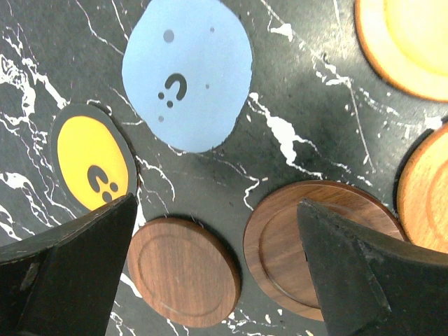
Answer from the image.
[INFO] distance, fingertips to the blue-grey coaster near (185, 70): 3.1 inches
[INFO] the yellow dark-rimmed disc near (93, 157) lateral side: left
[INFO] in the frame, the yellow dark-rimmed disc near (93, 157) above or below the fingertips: above
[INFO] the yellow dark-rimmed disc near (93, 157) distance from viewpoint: 8.0 inches
